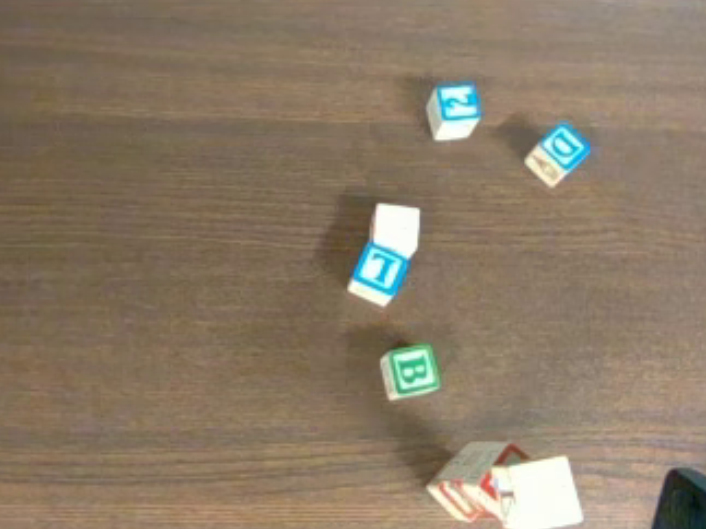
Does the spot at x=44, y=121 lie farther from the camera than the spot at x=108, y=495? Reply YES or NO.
YES
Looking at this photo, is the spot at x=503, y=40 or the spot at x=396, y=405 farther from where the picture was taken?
the spot at x=503, y=40
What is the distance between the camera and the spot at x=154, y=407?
47.5cm
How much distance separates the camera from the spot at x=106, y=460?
46.1cm
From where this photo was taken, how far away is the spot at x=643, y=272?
55.0cm
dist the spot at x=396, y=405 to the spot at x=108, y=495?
20.1cm
